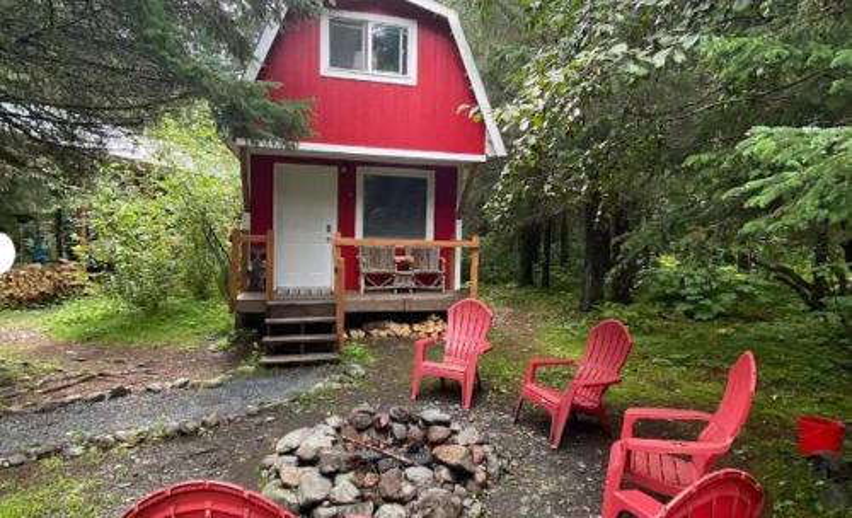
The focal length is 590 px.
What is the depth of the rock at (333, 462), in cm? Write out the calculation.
Opposite edges: (318, 462), (351, 462)
Actual size ≈ 22.7 cm
Size in the image = 351 − 318 = 33 px
Distance = focal length × actual size ÷ size in the image = 590 × 22.7 ÷ 33 = 405.8 cm
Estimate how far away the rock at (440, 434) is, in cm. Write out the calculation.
Opposite edges: (426, 433), (451, 433)
Actual size ≈ 19.2 cm
Size in the image = 451 − 426 = 25 px
Distance = focal length × actual size ÷ size in the image = 590 × 19.2 ÷ 25 = 453.1 cm
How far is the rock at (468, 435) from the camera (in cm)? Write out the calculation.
Opposite edges: (453, 436), (480, 435)
Actual size ≈ 20.7 cm
Size in the image = √((480 − 453)² + (436 − 435)²) = 27 px
Distance = focal length × actual size ÷ size in the image = 590 × 20.7 ÷ 27 = 452.3 cm
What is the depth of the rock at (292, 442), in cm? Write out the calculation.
Opposite edges: (276, 452), (308, 428)
Actual size ≈ 31.1 cm
Size in the image = √((308 − 276)² + (452 − 428)²) = 40 px
Distance = focal length × actual size ÷ size in the image = 590 × 31.1 ÷ 40 = 458.7 cm
